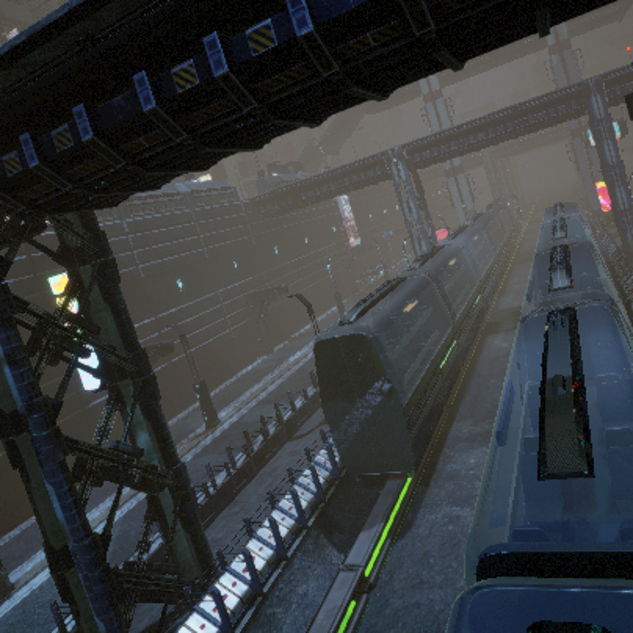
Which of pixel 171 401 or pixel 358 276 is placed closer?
pixel 171 401

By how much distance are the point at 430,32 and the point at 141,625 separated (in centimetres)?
1516

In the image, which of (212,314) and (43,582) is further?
(212,314)

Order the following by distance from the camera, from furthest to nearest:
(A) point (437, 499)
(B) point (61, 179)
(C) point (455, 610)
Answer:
1. (A) point (437, 499)
2. (C) point (455, 610)
3. (B) point (61, 179)

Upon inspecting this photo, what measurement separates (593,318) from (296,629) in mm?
10282

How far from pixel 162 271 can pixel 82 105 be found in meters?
25.1

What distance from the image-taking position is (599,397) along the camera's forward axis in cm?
873

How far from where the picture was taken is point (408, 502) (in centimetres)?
1678

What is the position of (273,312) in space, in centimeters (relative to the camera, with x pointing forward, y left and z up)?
(4151, 333, 57)

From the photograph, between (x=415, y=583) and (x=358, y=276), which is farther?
(x=358, y=276)

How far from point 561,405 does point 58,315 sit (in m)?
10.9

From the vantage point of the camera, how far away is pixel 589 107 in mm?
28846

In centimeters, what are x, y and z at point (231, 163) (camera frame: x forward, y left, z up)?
(7298, 1239, 2282)

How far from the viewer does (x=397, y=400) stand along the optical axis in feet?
51.6

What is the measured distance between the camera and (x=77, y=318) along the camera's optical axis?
11553 millimetres

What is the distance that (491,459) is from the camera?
17.6 meters

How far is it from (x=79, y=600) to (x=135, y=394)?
4156 millimetres

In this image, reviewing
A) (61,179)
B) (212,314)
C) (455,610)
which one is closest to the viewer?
(61,179)

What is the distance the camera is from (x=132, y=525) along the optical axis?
19786 mm

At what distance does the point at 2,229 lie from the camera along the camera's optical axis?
11468 mm

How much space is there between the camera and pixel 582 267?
1731cm

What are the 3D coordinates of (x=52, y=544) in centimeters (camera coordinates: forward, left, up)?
(1148, 531, -453)

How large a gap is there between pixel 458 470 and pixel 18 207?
49.3ft
